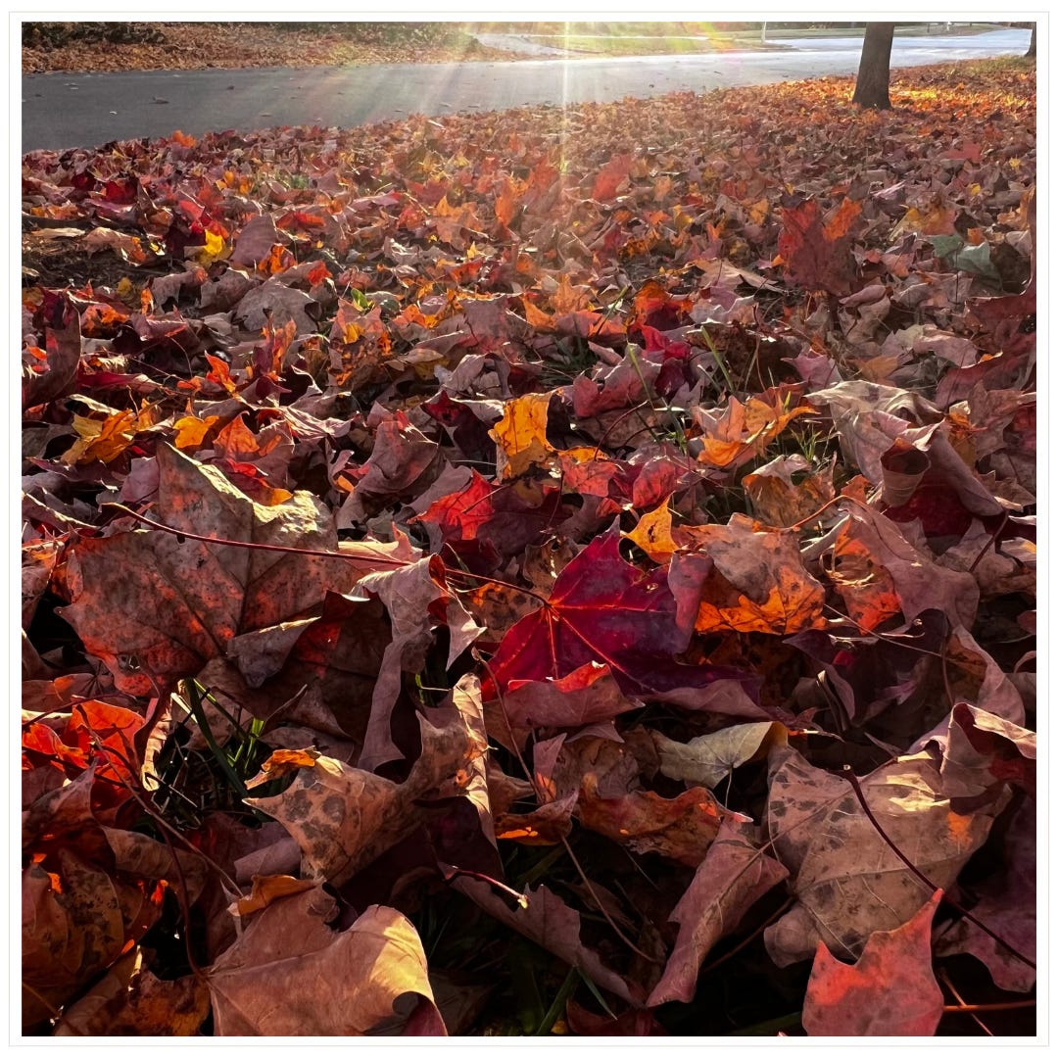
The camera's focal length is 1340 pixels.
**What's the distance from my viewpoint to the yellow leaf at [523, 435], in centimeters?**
68.1 centimeters

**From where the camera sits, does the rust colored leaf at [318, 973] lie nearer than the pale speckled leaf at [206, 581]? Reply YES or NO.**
YES

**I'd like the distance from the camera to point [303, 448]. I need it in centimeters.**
78.9 centimeters

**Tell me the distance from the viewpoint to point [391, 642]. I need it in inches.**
21.8 inches

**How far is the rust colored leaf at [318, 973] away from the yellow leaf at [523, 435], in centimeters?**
31.4 centimeters

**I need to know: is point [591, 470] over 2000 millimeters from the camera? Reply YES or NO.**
NO

